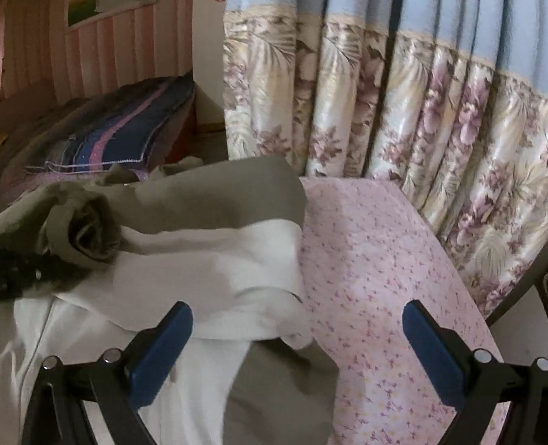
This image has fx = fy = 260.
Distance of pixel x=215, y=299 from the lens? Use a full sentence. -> The camera sees pixel x=215, y=299 at a depth of 180 millimetres.
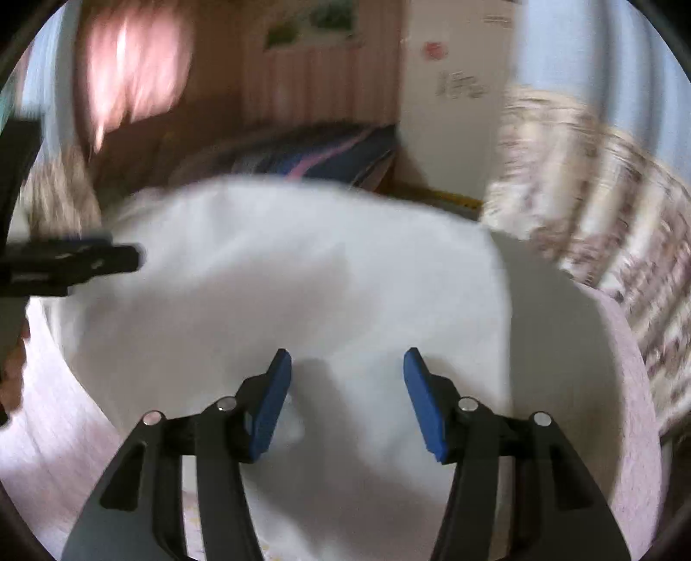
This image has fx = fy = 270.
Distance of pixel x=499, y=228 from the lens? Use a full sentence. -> The camera sees pixel x=499, y=228 at a depth of 374 millimetres.
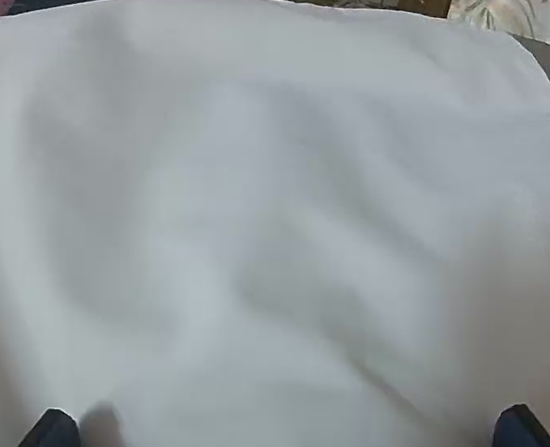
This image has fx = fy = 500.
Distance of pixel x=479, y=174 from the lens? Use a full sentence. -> The camera sees pixel x=479, y=174 at a depth of 175 millimetres.
